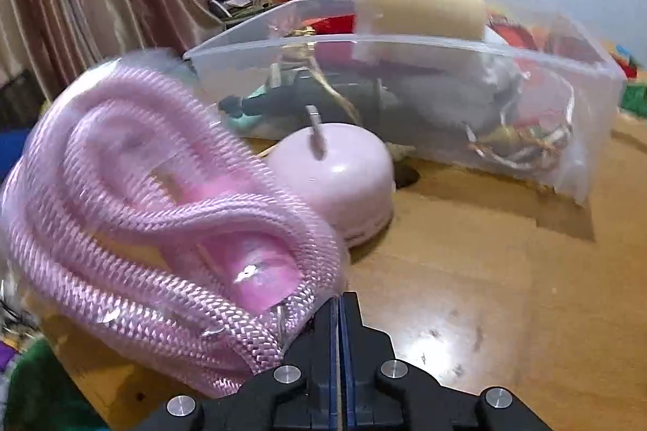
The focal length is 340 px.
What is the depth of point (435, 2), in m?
0.129
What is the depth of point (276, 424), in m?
0.061
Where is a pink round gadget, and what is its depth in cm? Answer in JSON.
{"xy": [338, 167], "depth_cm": 12.5}
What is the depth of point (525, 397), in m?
0.088
